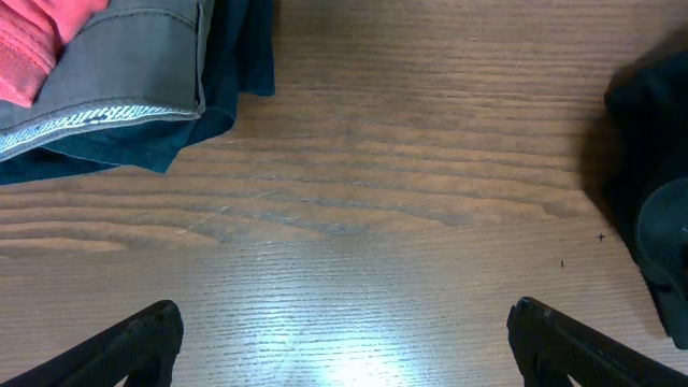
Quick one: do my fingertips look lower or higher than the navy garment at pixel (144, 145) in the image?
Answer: Lower
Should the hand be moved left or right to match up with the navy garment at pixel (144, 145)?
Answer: left
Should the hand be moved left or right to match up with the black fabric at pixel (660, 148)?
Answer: right
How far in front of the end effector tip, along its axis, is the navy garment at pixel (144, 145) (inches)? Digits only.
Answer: 4.1
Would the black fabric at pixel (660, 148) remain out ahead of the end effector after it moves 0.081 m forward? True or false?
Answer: True
